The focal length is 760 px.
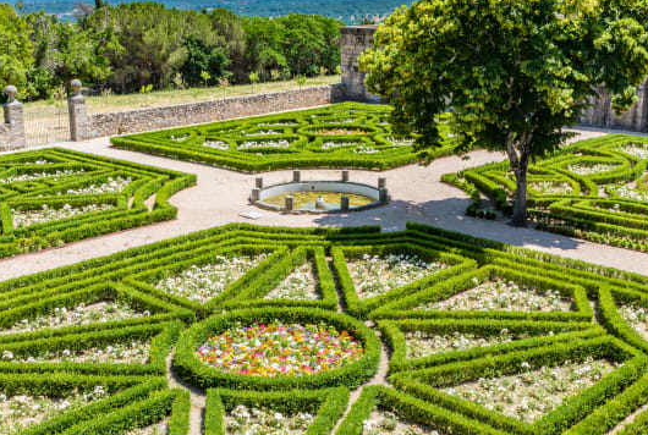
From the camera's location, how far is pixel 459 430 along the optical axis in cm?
1021

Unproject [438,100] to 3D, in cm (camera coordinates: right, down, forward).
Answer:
(284, -289, 1877)

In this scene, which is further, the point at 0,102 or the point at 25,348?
the point at 0,102

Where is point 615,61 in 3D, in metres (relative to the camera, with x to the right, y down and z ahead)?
(6.69, -3.58, 17.33)

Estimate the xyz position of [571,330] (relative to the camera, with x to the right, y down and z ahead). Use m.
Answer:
(4.33, 1.98, 13.19)

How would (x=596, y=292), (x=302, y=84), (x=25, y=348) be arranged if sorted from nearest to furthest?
(x=25, y=348), (x=596, y=292), (x=302, y=84)

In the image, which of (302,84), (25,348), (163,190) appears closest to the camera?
(25,348)

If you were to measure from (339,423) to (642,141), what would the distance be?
22.5 m

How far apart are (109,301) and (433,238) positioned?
7501mm

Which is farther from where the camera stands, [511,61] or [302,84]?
[302,84]

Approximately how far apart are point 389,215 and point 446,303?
19.9 feet

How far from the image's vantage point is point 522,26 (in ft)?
53.6

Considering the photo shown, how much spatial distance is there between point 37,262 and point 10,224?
2.56 metres

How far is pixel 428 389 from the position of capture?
11.0m

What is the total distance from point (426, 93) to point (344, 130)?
45.6ft

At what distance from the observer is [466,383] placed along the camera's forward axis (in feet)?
38.5

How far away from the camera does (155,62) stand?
60.7 meters

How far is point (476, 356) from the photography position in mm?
12129

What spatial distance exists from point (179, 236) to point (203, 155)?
908 cm

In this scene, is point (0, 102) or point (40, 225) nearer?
point (40, 225)

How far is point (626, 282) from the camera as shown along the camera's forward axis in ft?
49.2

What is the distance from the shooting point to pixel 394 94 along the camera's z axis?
39219 millimetres

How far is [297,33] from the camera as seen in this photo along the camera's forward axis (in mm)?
74781
